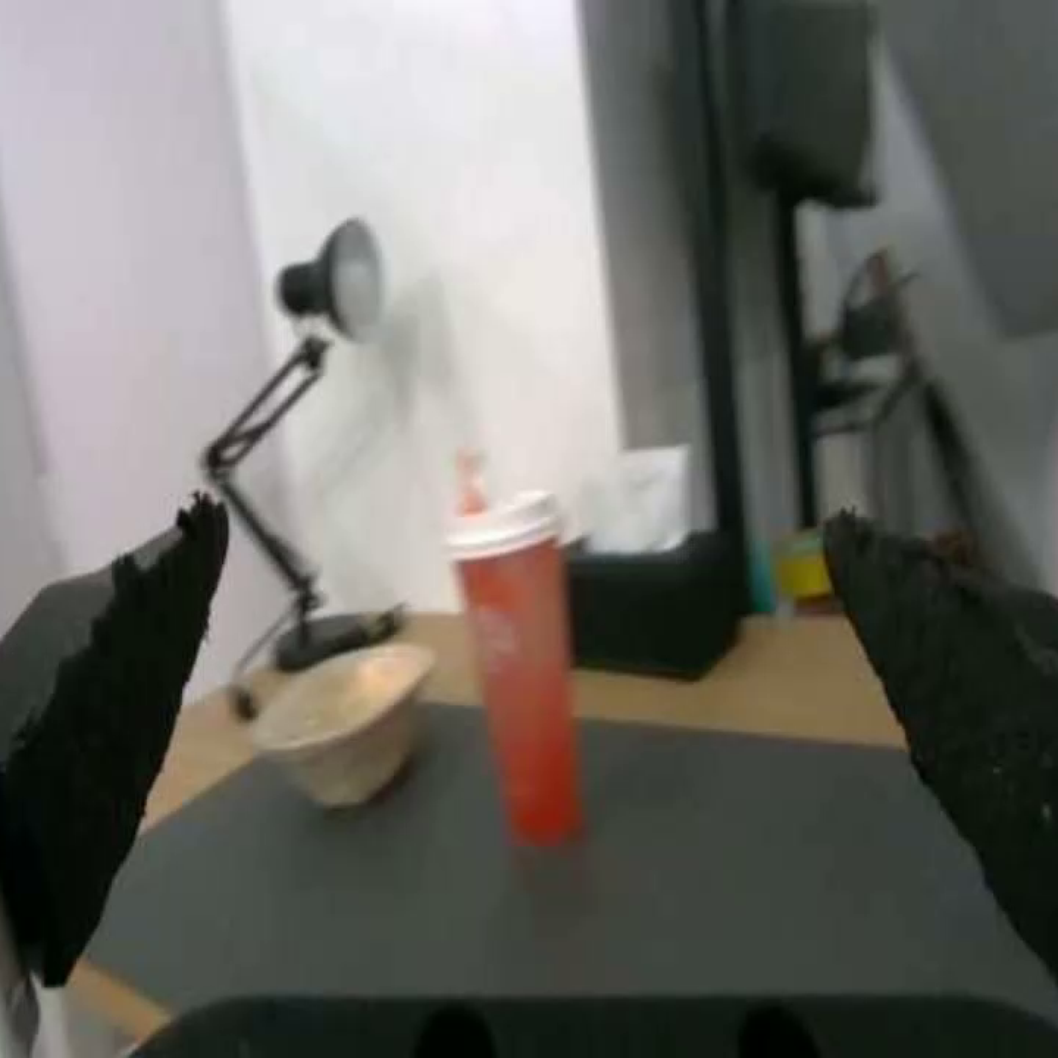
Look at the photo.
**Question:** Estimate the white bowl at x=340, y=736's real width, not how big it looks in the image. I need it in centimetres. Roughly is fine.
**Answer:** 18 centimetres

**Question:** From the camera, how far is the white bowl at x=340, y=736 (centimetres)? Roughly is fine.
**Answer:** 58 centimetres

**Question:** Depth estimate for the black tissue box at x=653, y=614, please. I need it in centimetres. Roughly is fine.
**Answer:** 75 centimetres

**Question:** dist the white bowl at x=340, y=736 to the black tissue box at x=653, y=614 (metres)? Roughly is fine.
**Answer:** 0.35 metres

